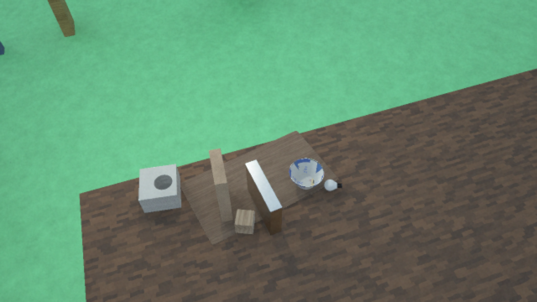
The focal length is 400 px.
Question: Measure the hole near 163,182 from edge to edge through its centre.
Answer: 4.6 centimetres.

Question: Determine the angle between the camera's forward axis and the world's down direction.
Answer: 39 degrees.

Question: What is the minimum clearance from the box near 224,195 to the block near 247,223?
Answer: 1.2 centimetres.

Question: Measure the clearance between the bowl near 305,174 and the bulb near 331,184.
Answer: 1.5 centimetres.

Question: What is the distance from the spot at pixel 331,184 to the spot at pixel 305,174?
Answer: 8.3 centimetres.

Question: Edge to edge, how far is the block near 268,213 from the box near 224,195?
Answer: 5.2 centimetres.

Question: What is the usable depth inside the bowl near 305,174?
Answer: 4.4 centimetres.

